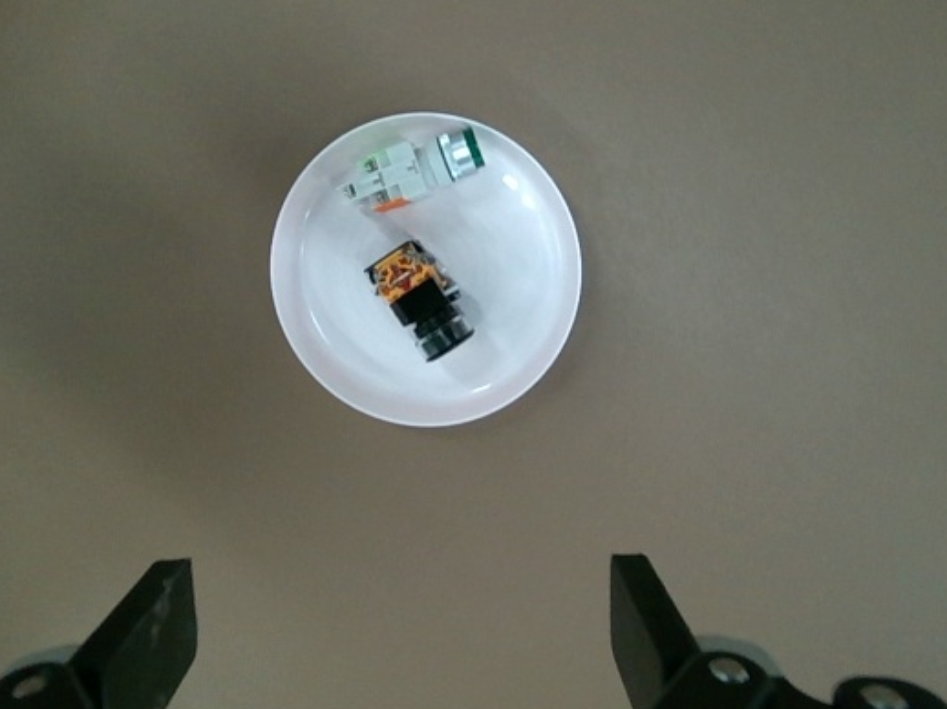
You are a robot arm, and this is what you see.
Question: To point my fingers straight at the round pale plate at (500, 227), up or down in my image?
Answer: up

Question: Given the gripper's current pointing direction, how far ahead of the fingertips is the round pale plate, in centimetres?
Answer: approximately 26.3 centimetres

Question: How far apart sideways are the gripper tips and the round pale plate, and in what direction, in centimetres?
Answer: right by 4.3 centimetres

